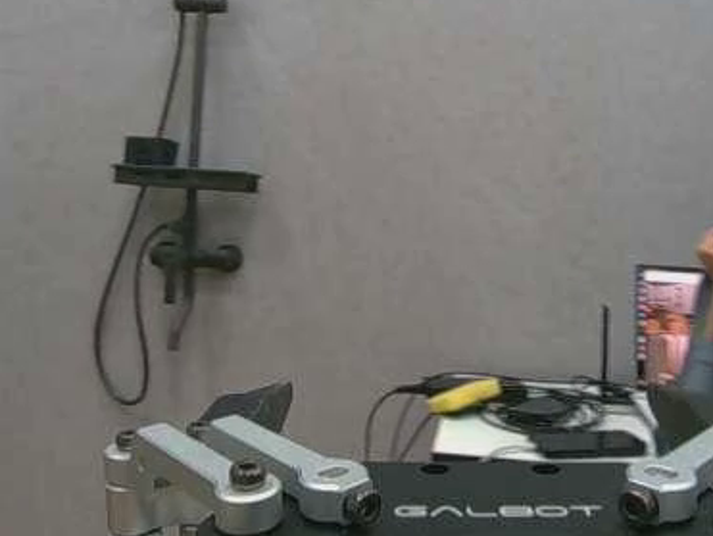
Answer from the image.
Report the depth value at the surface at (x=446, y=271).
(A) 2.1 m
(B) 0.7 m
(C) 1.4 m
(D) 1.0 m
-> (C)
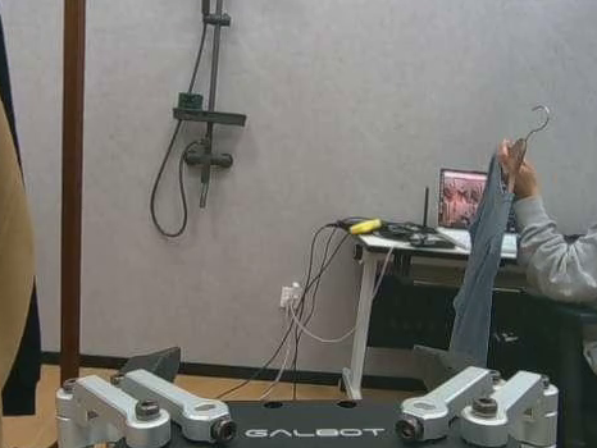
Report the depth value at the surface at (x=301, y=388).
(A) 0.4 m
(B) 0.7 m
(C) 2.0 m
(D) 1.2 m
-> (C)
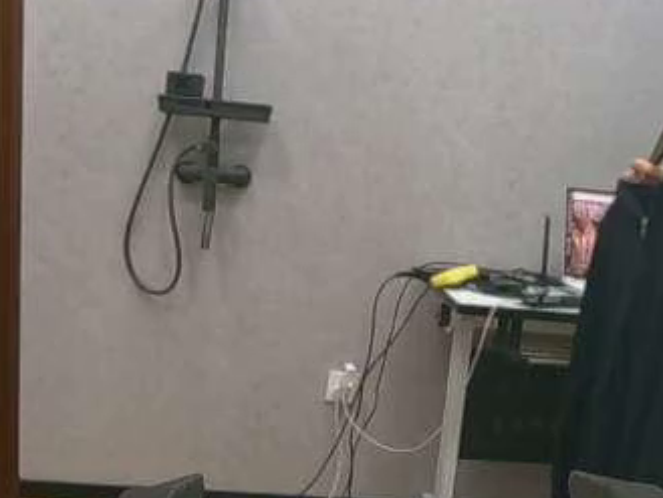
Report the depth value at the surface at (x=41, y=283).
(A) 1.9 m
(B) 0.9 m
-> (A)
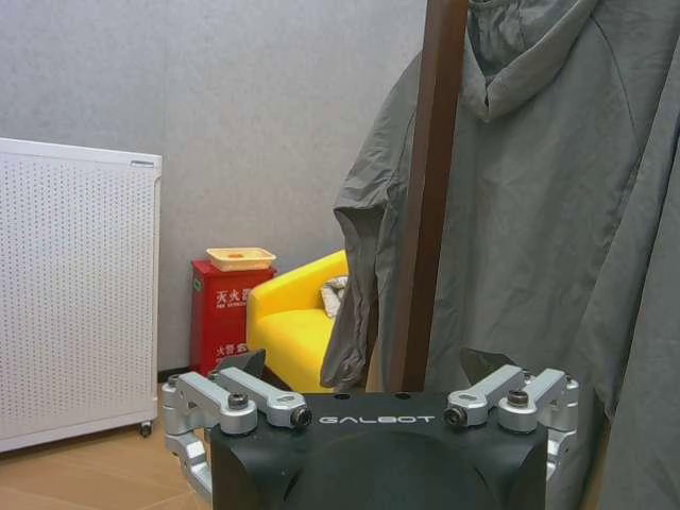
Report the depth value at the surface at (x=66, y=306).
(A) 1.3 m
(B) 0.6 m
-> (A)
